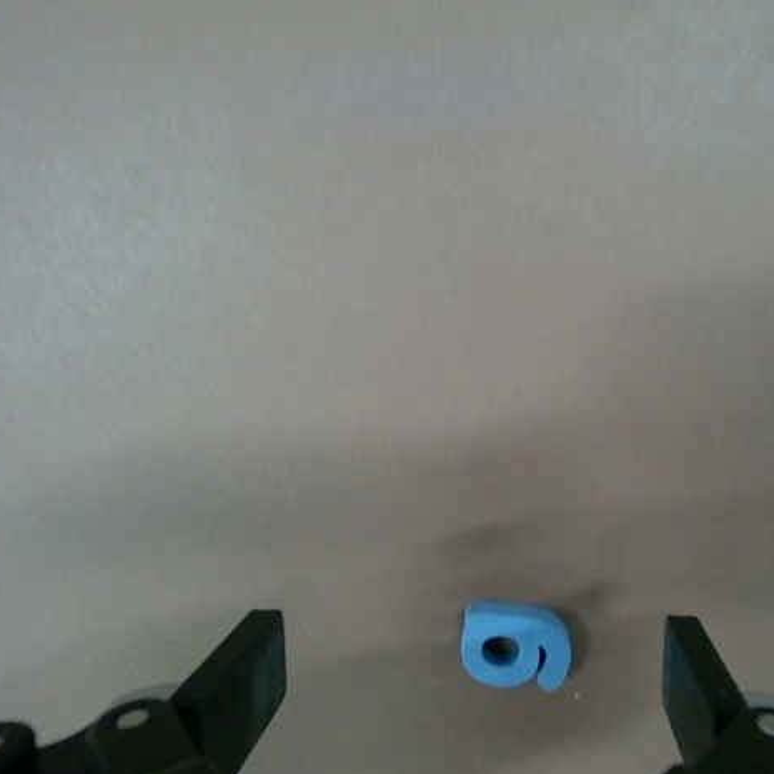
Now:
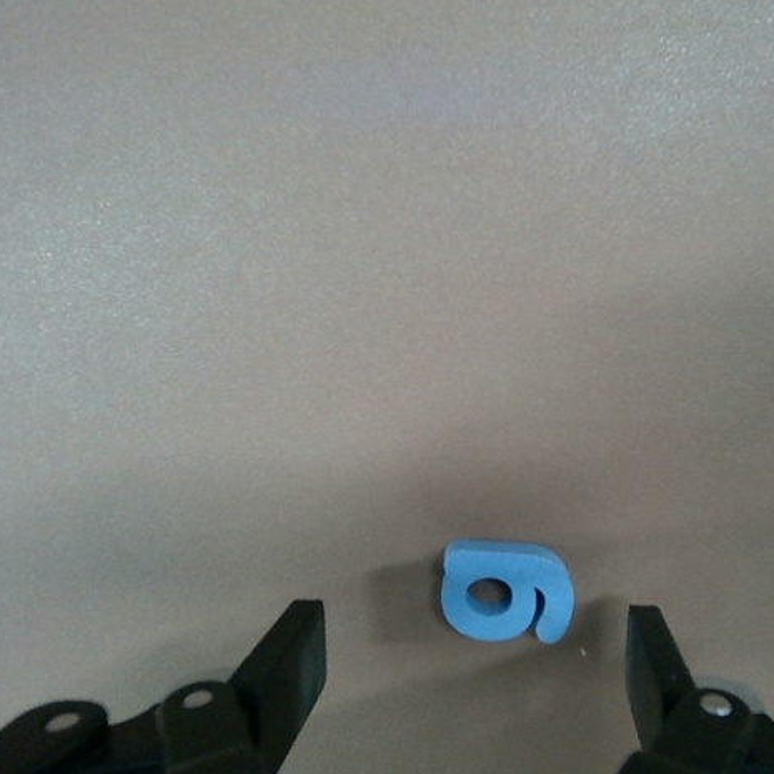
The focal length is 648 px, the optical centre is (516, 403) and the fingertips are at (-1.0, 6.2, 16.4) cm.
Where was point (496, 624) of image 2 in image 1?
[504, 674]
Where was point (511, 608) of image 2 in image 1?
[518, 661]
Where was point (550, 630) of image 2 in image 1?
[549, 679]
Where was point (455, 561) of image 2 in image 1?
[473, 621]
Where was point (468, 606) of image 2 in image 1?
[482, 658]
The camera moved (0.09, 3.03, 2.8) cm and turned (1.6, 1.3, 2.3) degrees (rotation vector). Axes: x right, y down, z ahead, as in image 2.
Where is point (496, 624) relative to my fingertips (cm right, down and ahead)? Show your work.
In image 1: (504, 674)
Lens distortion: small
With the camera's turn undone = (504, 674) rotated by (-1.6, -1.3, -2.3) degrees = (500, 696)
Shift in y = 696 - 624 = 72 px
Pixels from centre = 696 - 403 = 293 px
Depth = (focal length * move down - pixels from centre * move ahead) / shift = (648 * 3.03 - 293 * 2.8) / 72 = (1963.44 - 820.4) / 72 = 1143.04 / 72 = 15.9 cm
Right of the camera = (x - centre x) * depth / focal length = (496 - 516) * 15.9 / 648 = -0.5 cm
Down from the camera = (y - centre y) * depth / focal length = (624 - 403) * 15.9 / 648 = 5.4 cm
Offset = (right, down, depth) - fingertips = (-0.5, 5.4, 15.9) - (-1.0, 6.2, 16.4) = (0.5, -0.8, -0.5) cm
Between the fingers? yes
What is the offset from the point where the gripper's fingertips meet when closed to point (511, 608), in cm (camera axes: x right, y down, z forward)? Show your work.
In image 1: (518, 661)
Lens distortion: small
With the camera's turn undone = (518, 661) rotated by (-1.6, -1.3, -2.3) degrees = (514, 682)
Shift in y = 682 - 608 = 74 px
Pixels from centre = 682 - 403 = 279 px
Depth = (focal length * move down - pixels from centre * move ahead) / shift = (648 * 3.03 - 279 * 2.8) / 74 = (1963.44 - 781.2) / 74 = 1182.24 / 74 = 16.0 cm
Right of the camera = (x - centre x) * depth / focal length = (511 - 516) * 16.0 / 648 = -0.1 cm
Down from the camera = (y - centre y) * depth / focal length = (608 - 403) * 16.0 / 648 = 5.1 cm
Offset = (right, down, depth) - fingertips = (-0.1, 5.1, 16.0) - (-1.0, 6.2, 16.4) = (0.9, -1.1, -0.4) cm
Between the fingers? maybe
